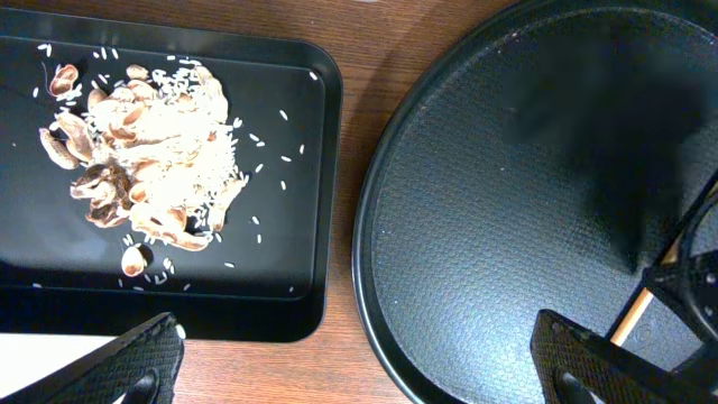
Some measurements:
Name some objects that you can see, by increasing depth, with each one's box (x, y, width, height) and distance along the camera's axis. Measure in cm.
black rectangular tray: [0, 9, 342, 332], 25.4 cm
black round tray: [352, 0, 366, 403], 26.5 cm

